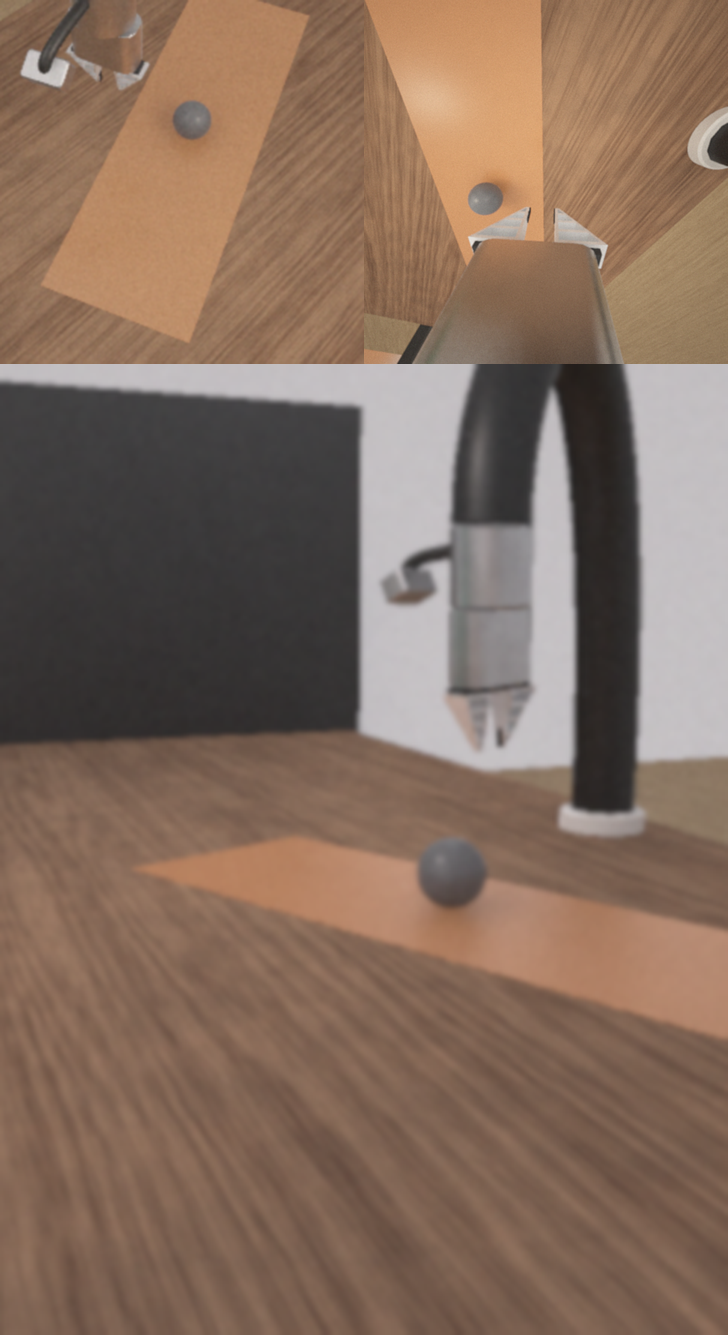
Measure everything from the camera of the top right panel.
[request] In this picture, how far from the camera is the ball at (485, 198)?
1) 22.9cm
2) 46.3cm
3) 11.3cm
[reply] 1)
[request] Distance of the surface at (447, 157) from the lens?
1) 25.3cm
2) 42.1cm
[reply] 1)
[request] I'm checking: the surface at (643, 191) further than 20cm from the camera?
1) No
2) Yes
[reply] 2)
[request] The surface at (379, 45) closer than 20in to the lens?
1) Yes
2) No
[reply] 1)
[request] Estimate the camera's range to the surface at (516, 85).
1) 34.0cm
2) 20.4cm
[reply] 2)
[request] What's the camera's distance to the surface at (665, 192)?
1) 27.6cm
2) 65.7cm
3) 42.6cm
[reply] 1)
